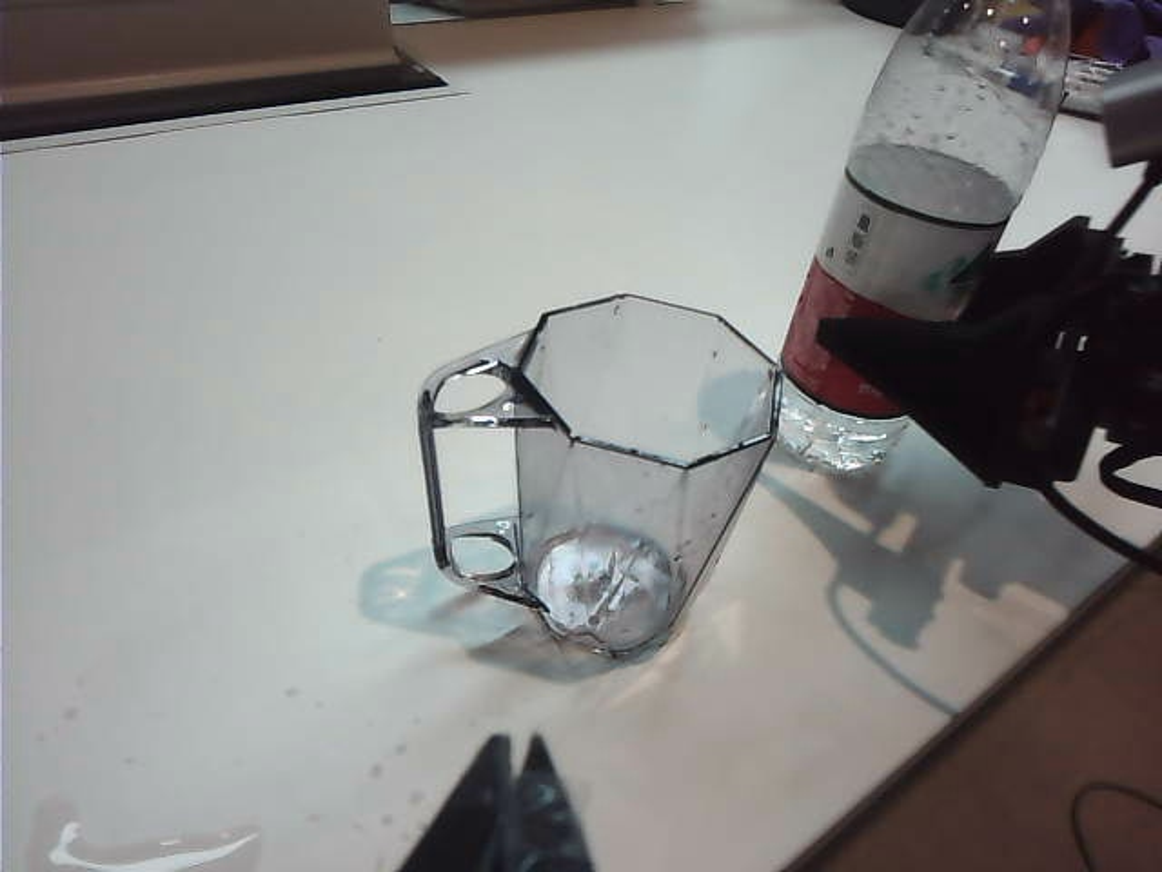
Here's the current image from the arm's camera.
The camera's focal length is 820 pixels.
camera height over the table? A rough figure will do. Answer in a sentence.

The camera is at 25 cm.

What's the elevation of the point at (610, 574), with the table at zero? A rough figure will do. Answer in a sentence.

It's 4 cm up.

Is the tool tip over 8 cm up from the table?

yes

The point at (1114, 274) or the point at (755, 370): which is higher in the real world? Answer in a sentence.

The point at (1114, 274) is higher.

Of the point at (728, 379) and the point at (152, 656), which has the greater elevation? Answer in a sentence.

It's the point at (728, 379).

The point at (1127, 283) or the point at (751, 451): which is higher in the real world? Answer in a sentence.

The point at (1127, 283) is higher.

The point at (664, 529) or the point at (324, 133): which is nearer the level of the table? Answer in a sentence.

It's the point at (324, 133).

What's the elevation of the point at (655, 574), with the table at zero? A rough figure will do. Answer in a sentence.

Its height is 5 cm.

